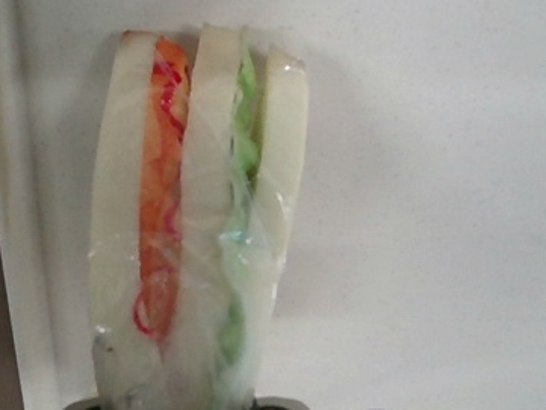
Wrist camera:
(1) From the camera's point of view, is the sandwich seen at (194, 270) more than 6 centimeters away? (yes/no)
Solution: yes
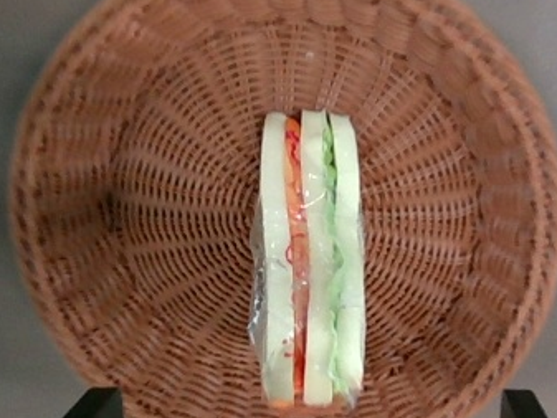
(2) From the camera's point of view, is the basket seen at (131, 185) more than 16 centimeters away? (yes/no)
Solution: yes
